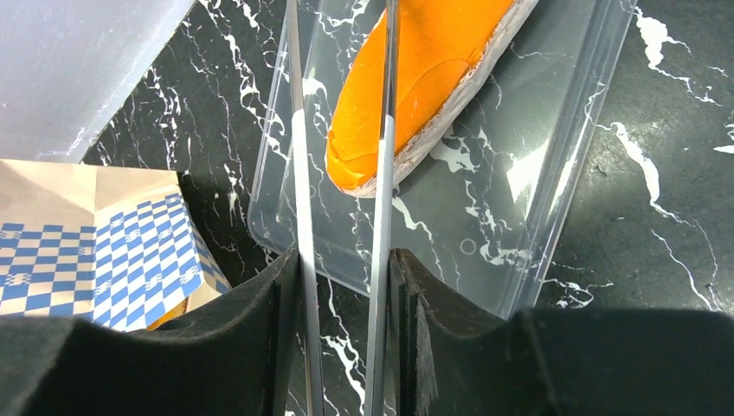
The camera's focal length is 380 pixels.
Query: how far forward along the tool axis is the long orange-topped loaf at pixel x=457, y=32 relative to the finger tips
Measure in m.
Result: 0.126
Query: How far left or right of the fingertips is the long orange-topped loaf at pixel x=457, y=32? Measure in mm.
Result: right 61
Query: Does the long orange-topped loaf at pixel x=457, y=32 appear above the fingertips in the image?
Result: yes
